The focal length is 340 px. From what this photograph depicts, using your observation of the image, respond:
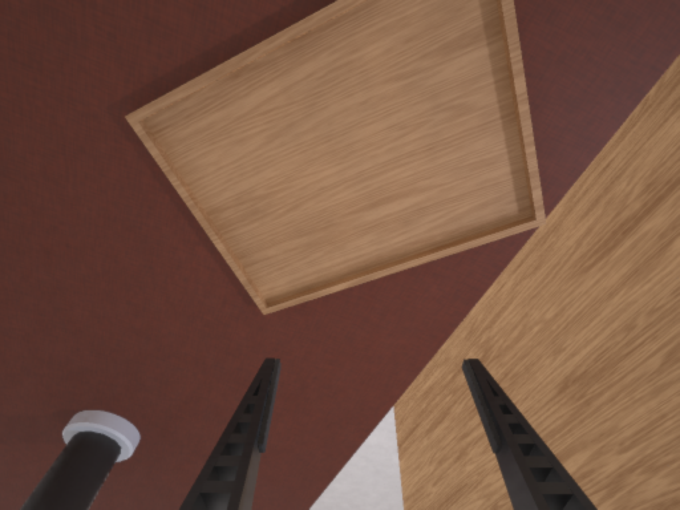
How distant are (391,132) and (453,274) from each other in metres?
0.141

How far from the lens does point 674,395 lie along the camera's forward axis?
1.463 feet

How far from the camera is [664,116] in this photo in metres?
0.599

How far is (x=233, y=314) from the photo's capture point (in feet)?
1.148

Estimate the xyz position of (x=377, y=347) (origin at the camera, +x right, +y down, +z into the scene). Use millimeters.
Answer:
(40, 98, 365)

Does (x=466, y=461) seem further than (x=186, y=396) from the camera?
Yes

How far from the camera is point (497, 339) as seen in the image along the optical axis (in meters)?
0.798

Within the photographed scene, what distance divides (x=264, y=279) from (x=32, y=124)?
0.212m

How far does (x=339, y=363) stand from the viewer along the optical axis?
1.248 feet

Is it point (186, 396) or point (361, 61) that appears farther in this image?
point (186, 396)

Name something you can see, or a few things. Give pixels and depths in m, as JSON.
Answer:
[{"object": "tray", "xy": [355, 145], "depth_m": 0.255}]

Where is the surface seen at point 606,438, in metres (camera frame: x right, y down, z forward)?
(0.390, 0.269, 0.503)

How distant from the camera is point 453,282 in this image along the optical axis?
31.8 cm

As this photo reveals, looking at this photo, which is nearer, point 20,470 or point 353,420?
point 353,420

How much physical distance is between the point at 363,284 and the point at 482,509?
2.068 ft

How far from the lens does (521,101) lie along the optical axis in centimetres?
22.8

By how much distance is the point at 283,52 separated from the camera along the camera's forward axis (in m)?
0.226

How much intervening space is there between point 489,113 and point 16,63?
33.0 centimetres
